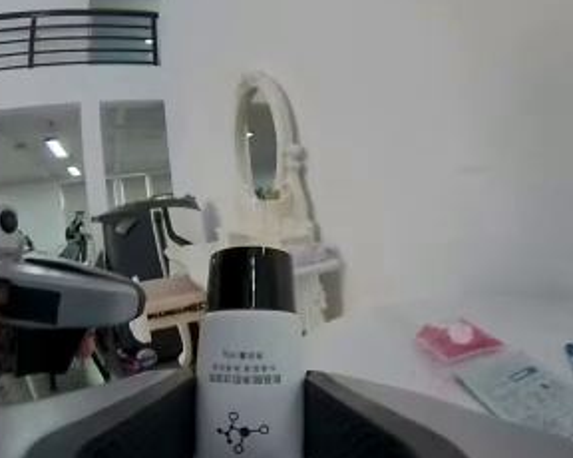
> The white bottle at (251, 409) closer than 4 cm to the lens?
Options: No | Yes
No
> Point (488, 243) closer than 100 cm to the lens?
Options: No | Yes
Yes
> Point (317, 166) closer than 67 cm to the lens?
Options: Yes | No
No
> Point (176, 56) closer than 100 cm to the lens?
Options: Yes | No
No
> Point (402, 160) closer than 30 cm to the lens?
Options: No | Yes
No
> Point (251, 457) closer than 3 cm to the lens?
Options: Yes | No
No
